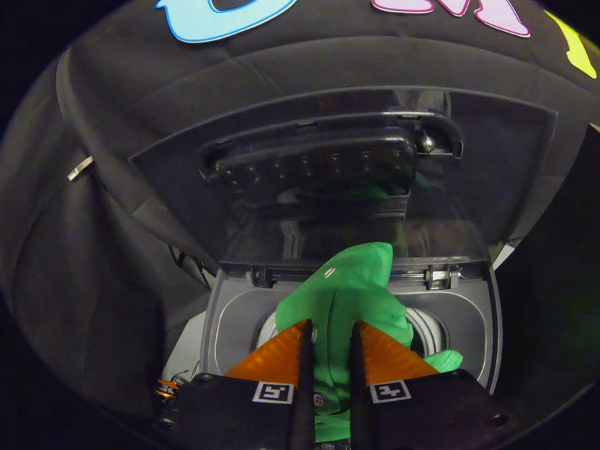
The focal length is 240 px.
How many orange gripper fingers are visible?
Two

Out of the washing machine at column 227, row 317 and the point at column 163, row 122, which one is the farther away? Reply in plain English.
Given the washing machine at column 227, row 317 and the point at column 163, row 122, the farther one from the lens is the point at column 163, row 122.

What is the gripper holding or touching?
A green cloth item

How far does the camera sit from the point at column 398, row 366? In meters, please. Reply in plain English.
The distance between the lens and the point at column 398, row 366 is 0.08 m.

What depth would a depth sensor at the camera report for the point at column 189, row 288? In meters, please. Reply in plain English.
The point at column 189, row 288 is at a depth of 1.09 m.

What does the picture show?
A gripper with orange fingers holds a green cloth item over the opening of a grey top-loading washing machine with its lid raised, in front of a black fabric backdrop with colorful letters.

